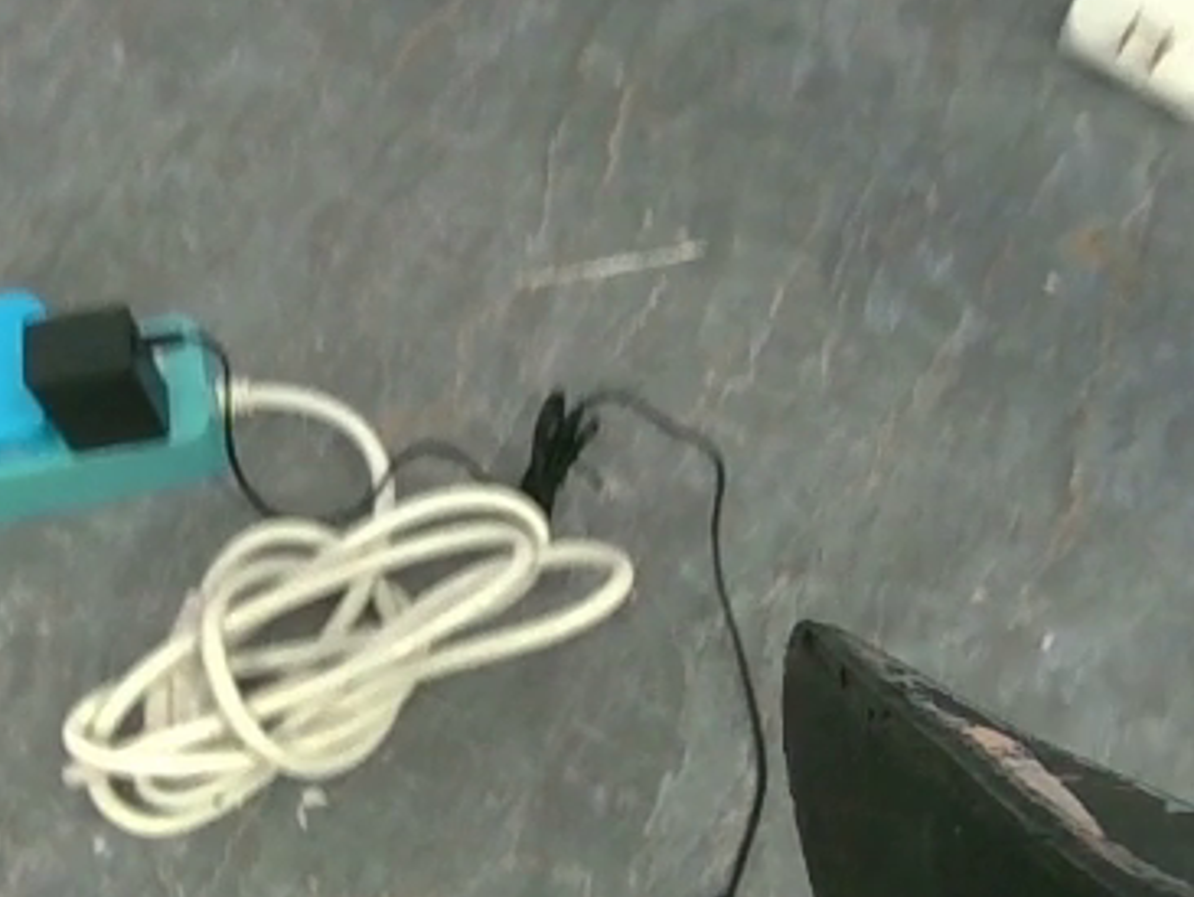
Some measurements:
Q1. To group a napkin with the black plug, which side of the photo, right or left, should it be placed on?
A1. Left

Q2. To move the black plug farther from the middle of the picture, which way would it have to go, right or left?
A2. Left

